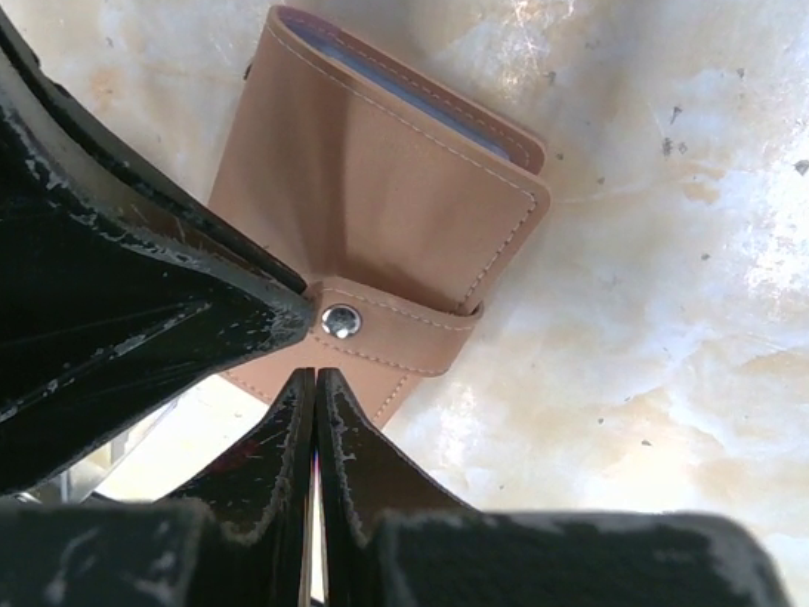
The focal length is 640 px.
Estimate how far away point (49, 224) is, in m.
0.09
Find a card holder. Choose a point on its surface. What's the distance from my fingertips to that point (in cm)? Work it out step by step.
Where the fingertips would meet: pixel (317, 378), depth ≈ 14.9 cm
Card holder: pixel (379, 182), depth ≈ 14.7 cm
Ahead = object depth - fingertip depth = 14.7 - 14.9 = -0.2 cm
Right of the fingertips ≈ 1.4 cm
Down from the fingertips ≈ -4.5 cm
Total distance = √(ahead² + right² + down²) = √((-0.2)² + 1.4² + (-4.5)²) = 4.7 cm
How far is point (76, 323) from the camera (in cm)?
11.5
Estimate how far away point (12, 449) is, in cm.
11.5
